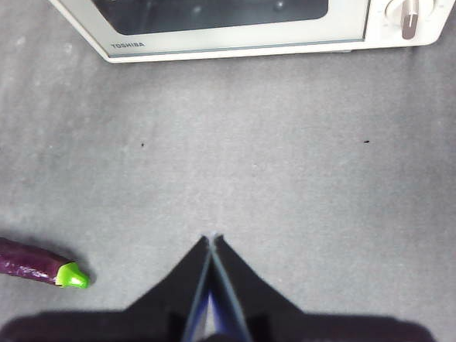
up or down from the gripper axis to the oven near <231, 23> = up
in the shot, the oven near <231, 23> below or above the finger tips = above
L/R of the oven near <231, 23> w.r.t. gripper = right
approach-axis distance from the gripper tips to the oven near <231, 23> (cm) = 27
